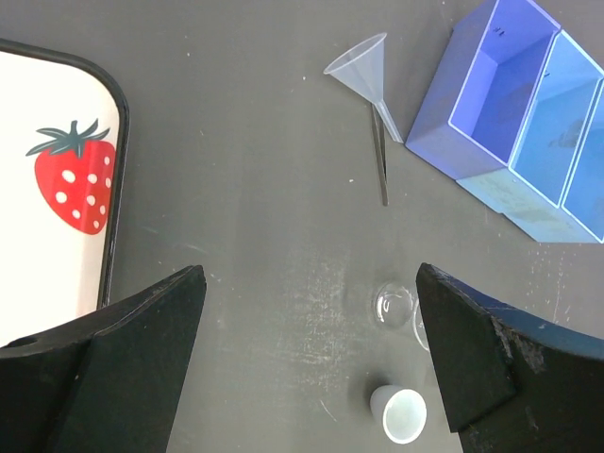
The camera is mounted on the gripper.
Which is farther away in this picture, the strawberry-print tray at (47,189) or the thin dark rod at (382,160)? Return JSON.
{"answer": "thin dark rod"}
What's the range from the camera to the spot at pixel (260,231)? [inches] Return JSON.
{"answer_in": 12.8}
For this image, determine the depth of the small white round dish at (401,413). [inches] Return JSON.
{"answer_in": 12.8}
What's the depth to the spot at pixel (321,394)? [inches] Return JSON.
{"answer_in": 13.1}
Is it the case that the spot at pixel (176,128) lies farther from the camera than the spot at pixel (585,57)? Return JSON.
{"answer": false}
